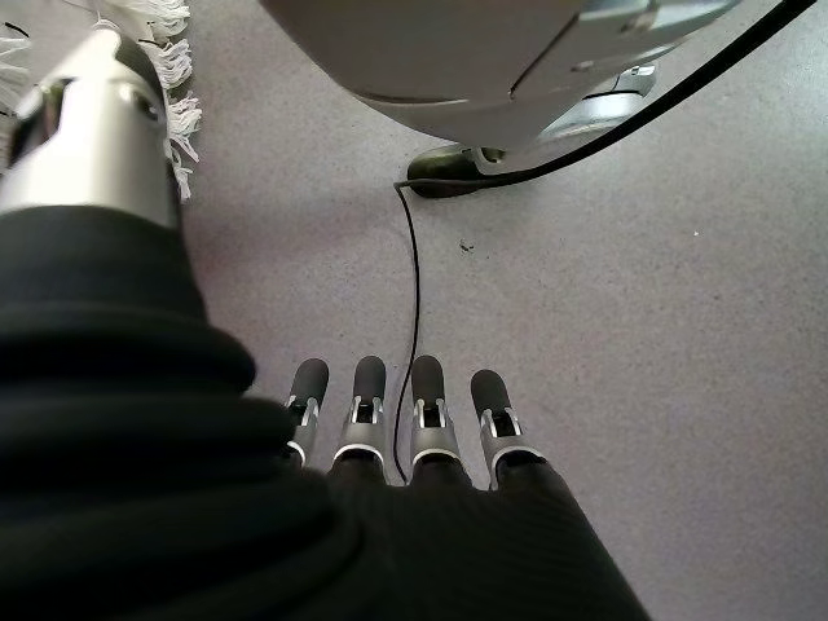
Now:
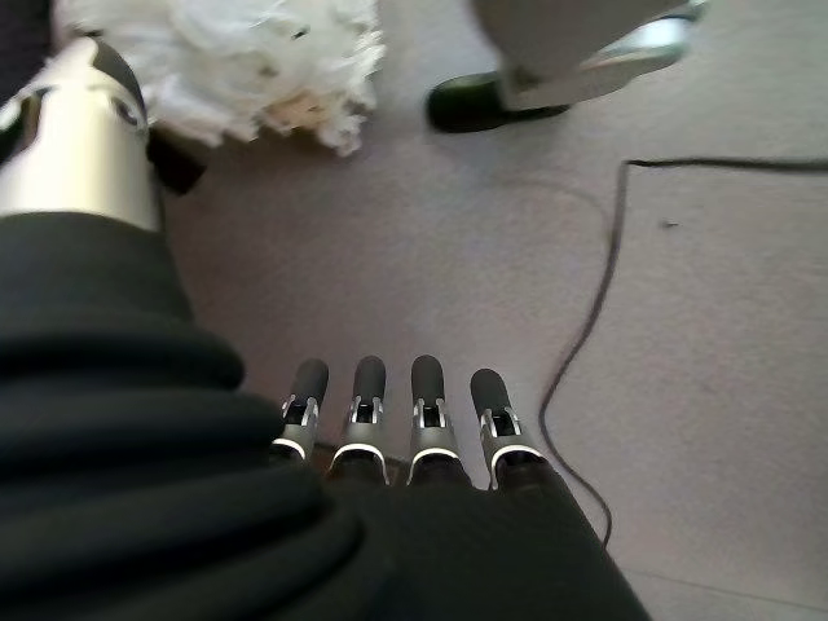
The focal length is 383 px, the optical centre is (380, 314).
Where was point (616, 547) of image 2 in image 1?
hidden
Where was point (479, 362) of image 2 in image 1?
hidden
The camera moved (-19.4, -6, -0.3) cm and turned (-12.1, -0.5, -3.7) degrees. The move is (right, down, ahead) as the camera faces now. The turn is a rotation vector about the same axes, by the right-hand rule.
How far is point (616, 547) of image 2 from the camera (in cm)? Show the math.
Same point in image 1: hidden, so can't triangulate
Depth ≈ 53.3 cm
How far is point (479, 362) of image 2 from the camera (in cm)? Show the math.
Same point in image 1: hidden, so can't triangulate
Depth ≈ 51.0 cm
